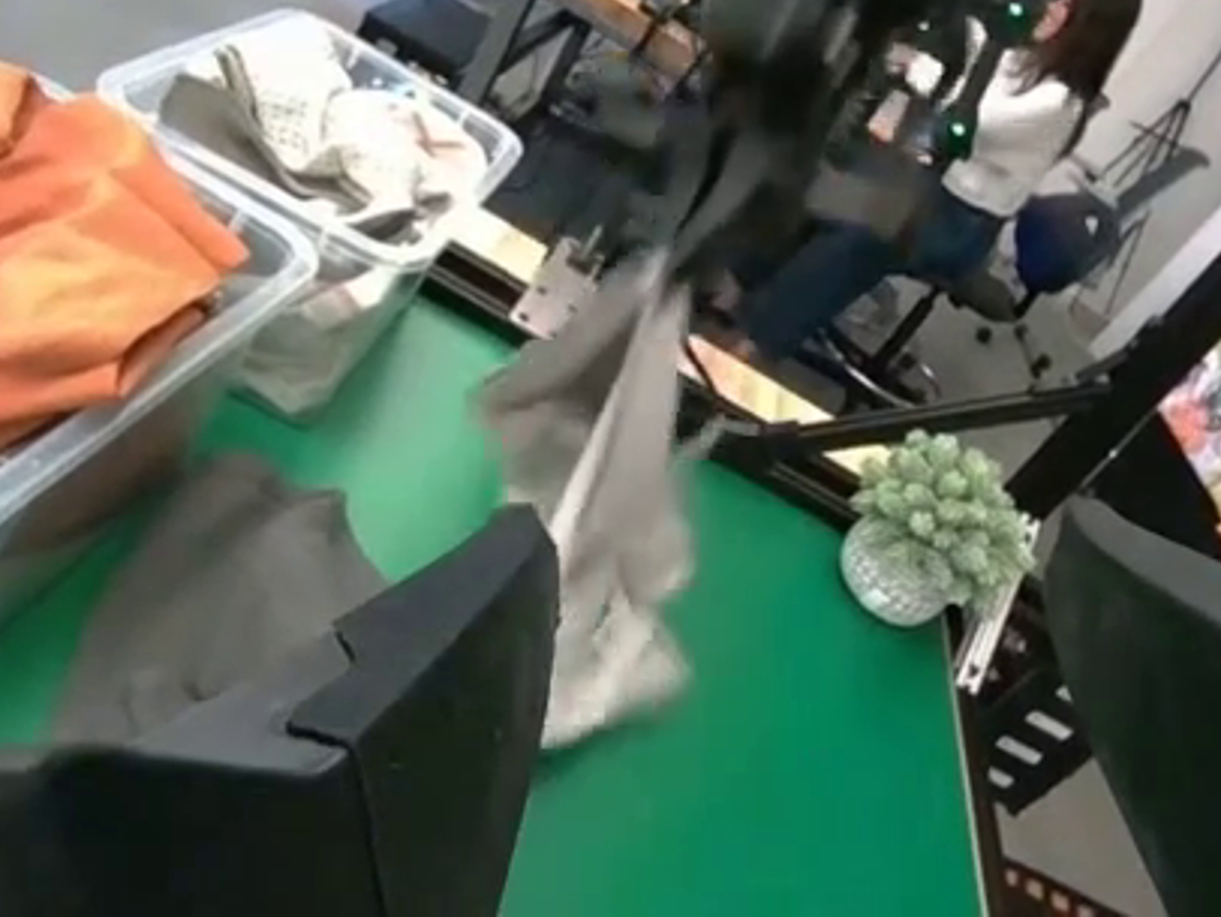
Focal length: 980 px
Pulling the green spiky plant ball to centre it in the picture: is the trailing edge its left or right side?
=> right
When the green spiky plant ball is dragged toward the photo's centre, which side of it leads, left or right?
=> left
